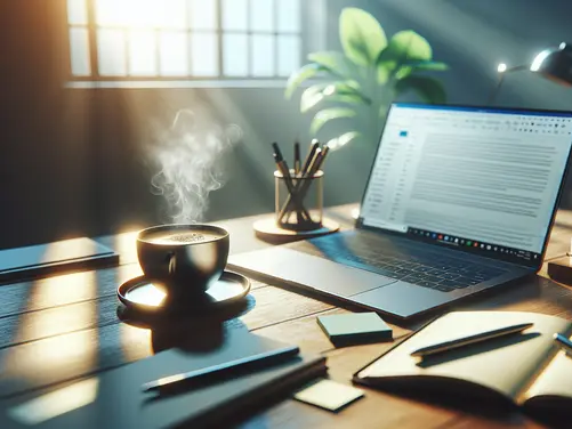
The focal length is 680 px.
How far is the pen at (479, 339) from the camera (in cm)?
70.8
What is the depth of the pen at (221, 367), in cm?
63.9
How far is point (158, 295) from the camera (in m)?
0.887
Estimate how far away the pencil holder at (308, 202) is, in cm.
135.9
